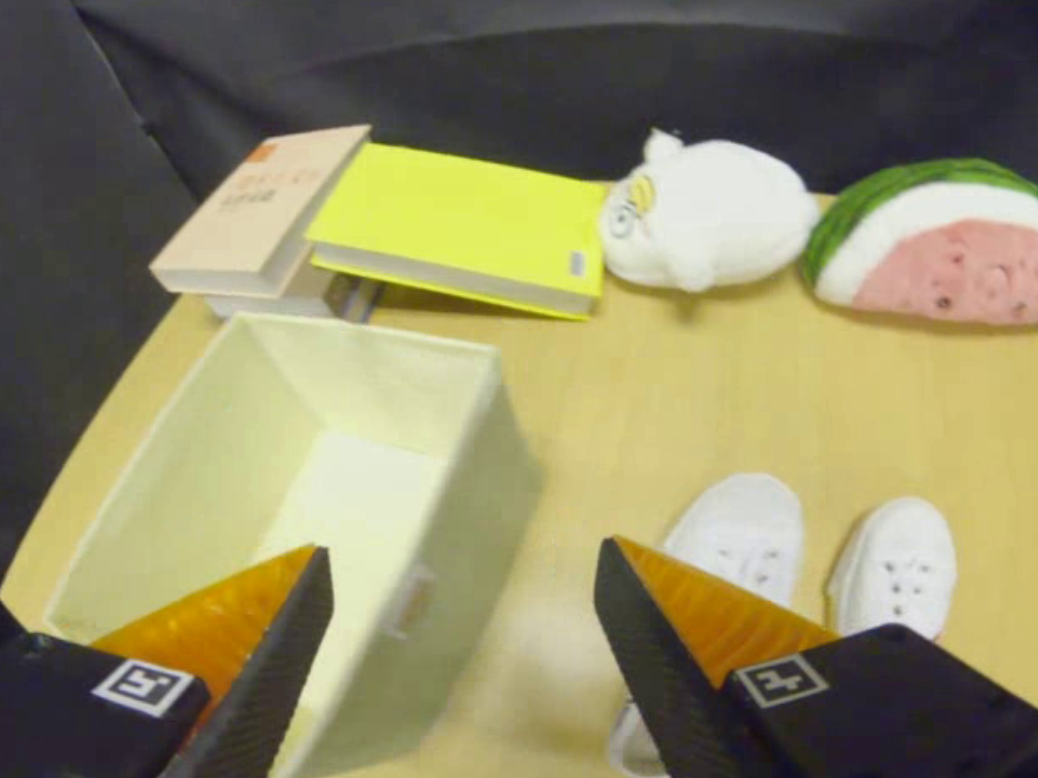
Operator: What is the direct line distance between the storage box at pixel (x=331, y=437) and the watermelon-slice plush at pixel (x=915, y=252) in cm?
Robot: Around 51.7 cm
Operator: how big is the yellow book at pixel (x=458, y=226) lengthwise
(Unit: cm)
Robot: Around 24.6 cm
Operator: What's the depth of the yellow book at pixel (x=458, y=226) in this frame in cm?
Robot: Around 45.8 cm
